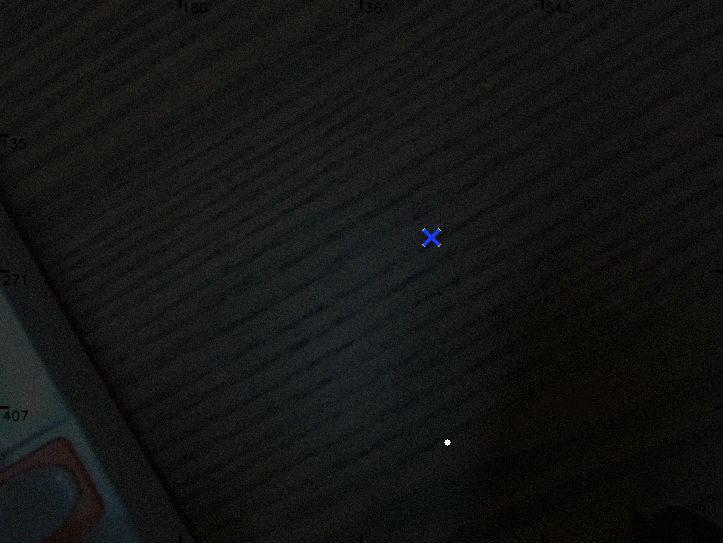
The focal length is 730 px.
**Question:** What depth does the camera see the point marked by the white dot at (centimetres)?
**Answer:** Approximately 13.2 cm.

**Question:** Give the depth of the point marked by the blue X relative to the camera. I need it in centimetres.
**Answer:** Approximately 13.7 cm.

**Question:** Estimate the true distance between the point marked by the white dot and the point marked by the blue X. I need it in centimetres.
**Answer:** Approximately 3.7 cm.

